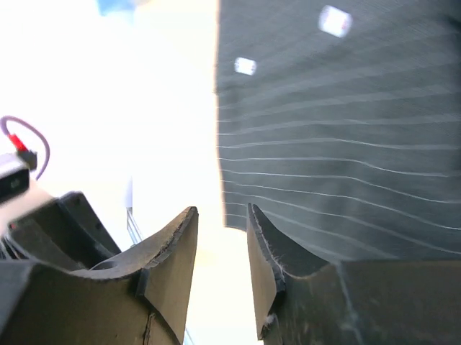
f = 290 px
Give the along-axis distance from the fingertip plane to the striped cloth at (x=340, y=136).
Roughly 57 mm ahead of the tips.
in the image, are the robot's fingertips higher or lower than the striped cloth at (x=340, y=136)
The robot's fingertips are lower in the image.
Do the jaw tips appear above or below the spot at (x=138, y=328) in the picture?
In the picture, the jaw tips are above the spot at (x=138, y=328).
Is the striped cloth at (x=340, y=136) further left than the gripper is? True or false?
False
